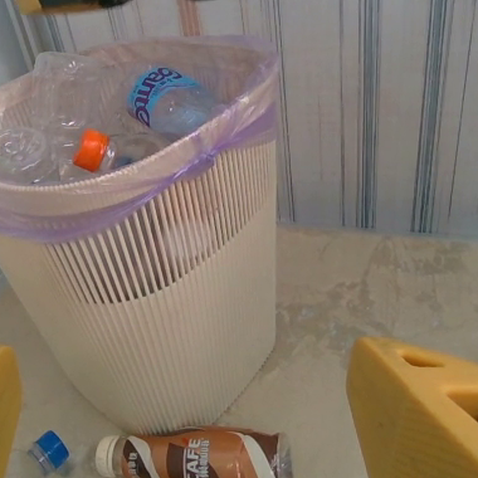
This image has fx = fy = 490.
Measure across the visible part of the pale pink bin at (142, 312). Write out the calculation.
Actual span ≈ 37.1 cm
Edge pixels: (100, 47), (114, 421)
Span in pixels = √((114 - 100)² + (421 - 47)²) = 374 px
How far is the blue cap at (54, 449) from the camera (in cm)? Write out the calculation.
Actual span ≈ 3.1 cm
Edge pixels: (42, 435), (64, 462)
Span in pixels = √((64 - 42)² + (462 - 435)²) = 35 px
Distance from the camera = focal length · actual span / span in pixels = 490 · 3.1 / 35 = 43.4 cm
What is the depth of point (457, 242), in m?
0.60
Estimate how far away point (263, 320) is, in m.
0.47
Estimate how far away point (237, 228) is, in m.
0.38
